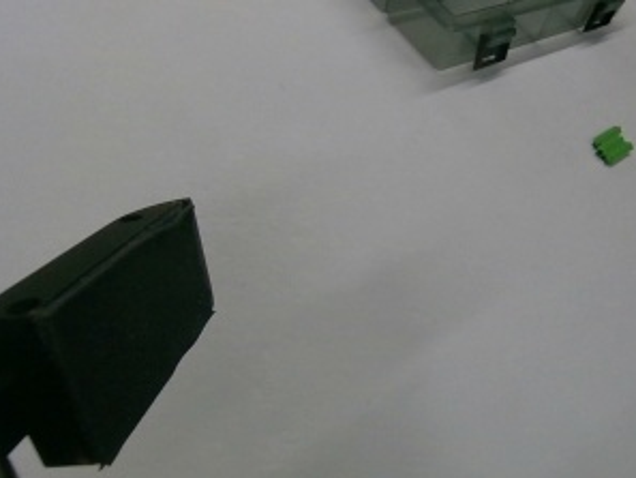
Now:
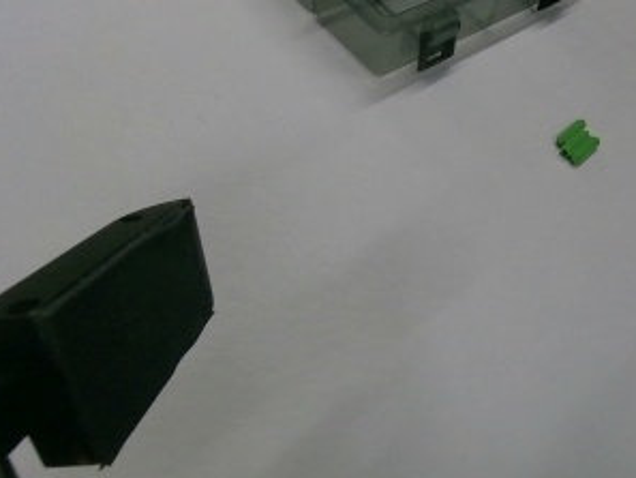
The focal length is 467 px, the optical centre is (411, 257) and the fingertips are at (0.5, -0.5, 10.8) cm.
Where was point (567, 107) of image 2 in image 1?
[605, 115]
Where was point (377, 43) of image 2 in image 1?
[440, 41]
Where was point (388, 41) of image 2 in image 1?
[451, 39]
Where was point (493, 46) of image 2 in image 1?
[541, 57]
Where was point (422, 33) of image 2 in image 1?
[481, 35]
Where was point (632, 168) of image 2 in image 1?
out of view
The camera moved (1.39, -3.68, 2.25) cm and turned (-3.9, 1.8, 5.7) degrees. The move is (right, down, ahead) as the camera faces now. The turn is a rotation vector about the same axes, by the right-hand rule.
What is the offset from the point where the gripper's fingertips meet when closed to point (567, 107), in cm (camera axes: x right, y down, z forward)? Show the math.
Match in image 1: (605, 115)
Lens distortion: small
Corrected for the turn = (605, 115) rotated by (3.9, -1.8, -5.7) degrees = (576, 63)
Parallax in y = 63 − 107 = -44 px
Pixels from centre = 63 − 257 = -194 px
Depth = (focal length × move down − pixels from centre × move ahead) / parallax = (467 × (-3.68) − (-194) × 2.25) / (-44) = (-1718.56 − (-436.5)) / (-44) = -1282.06 / (-44) = 29.1 cm
Right of the camera = (x − centre x) × depth / focal length = (567 − 411) × 29.1 / 467 = 9.7 cm
Down from the camera = (y − centre y) × depth / focal length = (107 − 257) × 29.1 / 467 = -9.3 cm
From the fingertips = (right, down, depth) − fingertips = (9.7, -9.3, 29.1) − (0.5, -0.5, 10.8) = (9.2, -8.8, 18.3) cm
Would closing now pinch that exact spot? no
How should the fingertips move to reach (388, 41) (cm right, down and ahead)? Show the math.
Match in image 1: (451, 39)
Lens distortion: small
Corrected for the turn = (451, 39) rotated by (3.9, -1.8, -5.7) degrees = (413, -3)
Parallax in y = -3 − 41 = -44 px
Pixels from centre = -3 − 257 = -260 px
Depth = (focal length × move down − pixels from centre × move ahead) / parallax = (467 × (-3.68) − (-260) × 2.25) / (-44) = (-1718.56 − (-585)) / (-44) = -1133.56 / (-44) = 25.8 cm
Right of the camera = (x − centre x) × depth / focal length = (388 − 411) × 25.8 / 467 = -1.3 cm
Down from the camera = (y − centre y) × depth / focal length = (41 − 257) × 25.8 / 467 = -11.9 cm
From the fingertips = (right, down, depth) − fingertips = (-1.3, -11.9, 25.8) − (0.5, -0.5, 10.8) = (-1.8, -11.4, 15.0) cm
Would closing now pinch that exact spot? no
